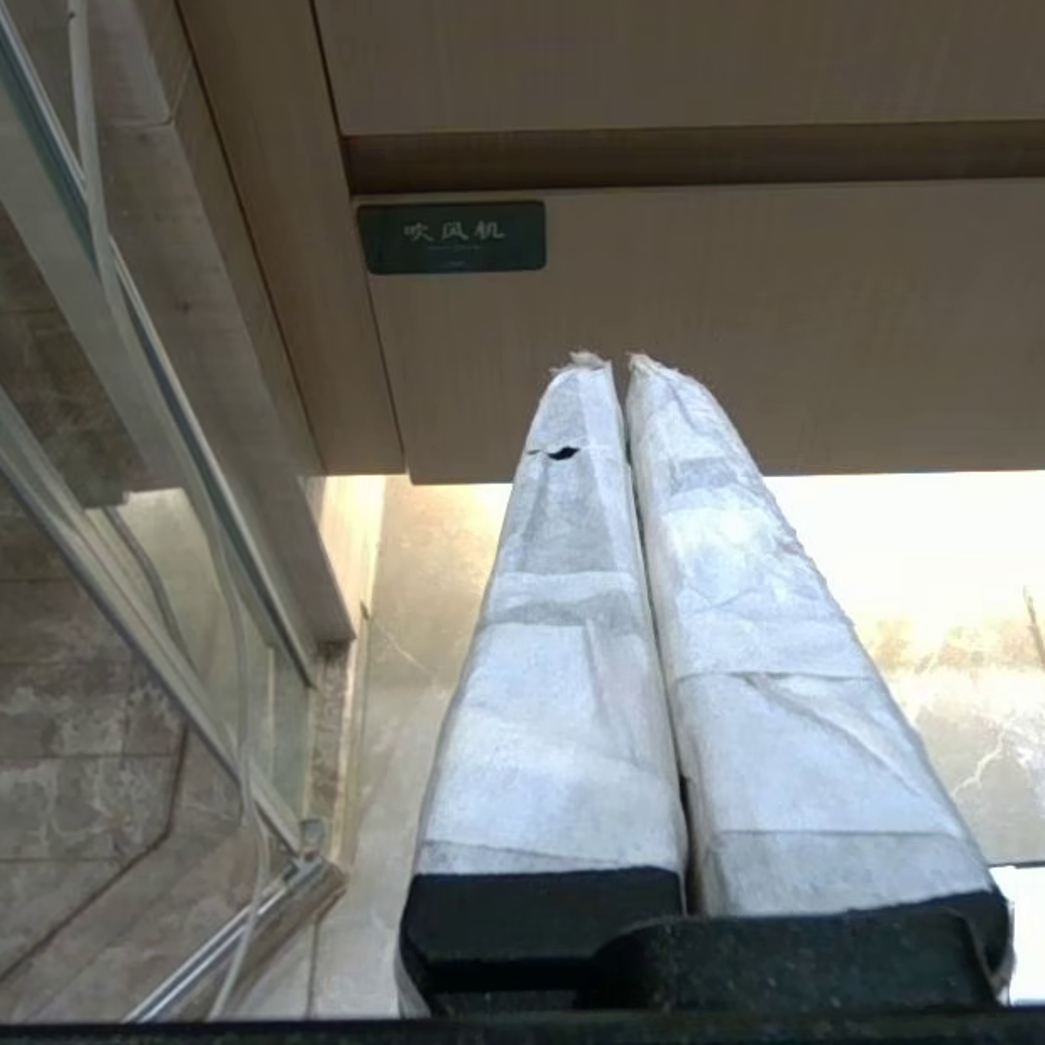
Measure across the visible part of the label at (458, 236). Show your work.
Physical size ≈ 10.1 cm
Endpoints: (361, 240), (545, 234)
Apparent size = √((545 - 361)² + (240 - 234)²) = 184 px
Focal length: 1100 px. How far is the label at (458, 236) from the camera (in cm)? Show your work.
Distance = focal length · physical size / apparent size = 1100 · 10.1 / 184 = 60.4 cm
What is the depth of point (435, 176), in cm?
56.7
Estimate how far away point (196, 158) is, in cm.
50.5
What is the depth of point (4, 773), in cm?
83.7
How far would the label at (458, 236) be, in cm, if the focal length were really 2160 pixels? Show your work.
Distance = focal length · physical size / apparent size = 2160 · 10.1 / 184 = 118.6 cm
